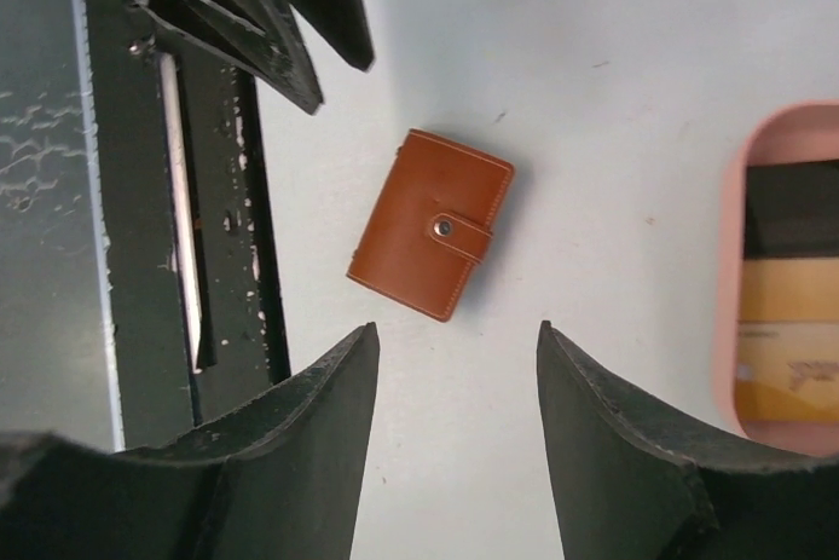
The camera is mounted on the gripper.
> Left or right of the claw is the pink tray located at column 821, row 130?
right
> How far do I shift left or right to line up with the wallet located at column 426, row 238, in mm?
19 mm left
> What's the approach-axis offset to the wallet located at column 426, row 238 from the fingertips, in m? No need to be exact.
around 0.14 m
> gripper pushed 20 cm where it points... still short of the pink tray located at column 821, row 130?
no
